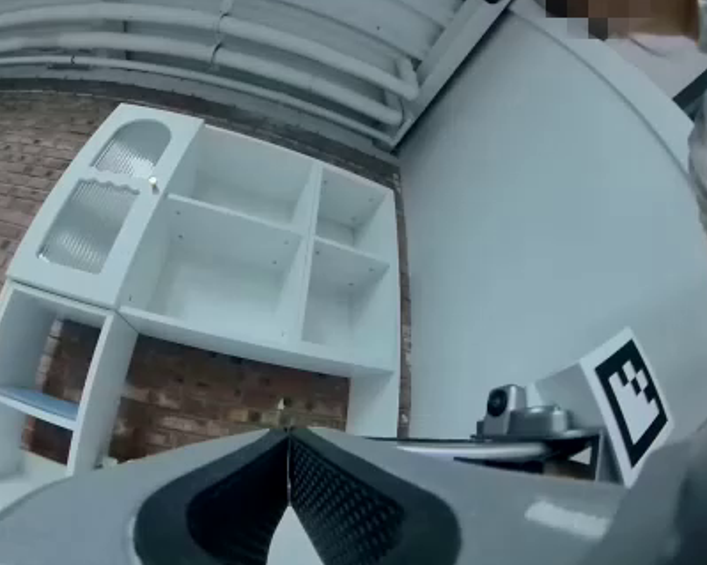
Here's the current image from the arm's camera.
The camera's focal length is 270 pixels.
What distance is the spot at pixel (220, 257) from the camera at?
a. 41.5 centimeters
b. 80.8 centimeters
c. 306.8 centimeters
d. 157.5 centimeters
=> b
is the spot at pixel (339, 89) closer than 91 centimeters to the camera
a. Yes
b. No
=> b
Order the spot at pixel (449, 450) and the spot at pixel (364, 96) by distance to the camera: which is closest?
a. the spot at pixel (449, 450)
b. the spot at pixel (364, 96)
=> a
camera to the spot at pixel (502, 307) distance pls
a. 87.3 centimeters
b. 48.1 centimeters
c. 26.5 centimeters
d. 158.3 centimeters
=> a
Next, the distance between the spot at pixel (376, 135) and the spot at pixel (502, 307).
a. 109.6 centimeters
b. 35.1 centimeters
c. 62.0 centimeters
d. 19.8 centimeters
=> a
Distance between the spot at pixel (364, 96) and the spot at pixel (309, 307) please
a. 77.4 centimeters
b. 155.5 centimeters
c. 109.7 centimeters
=> c
Quick one: the spot at pixel (376, 135) or the spot at pixel (309, 307), which is farther out from the camera?
a. the spot at pixel (376, 135)
b. the spot at pixel (309, 307)
=> a
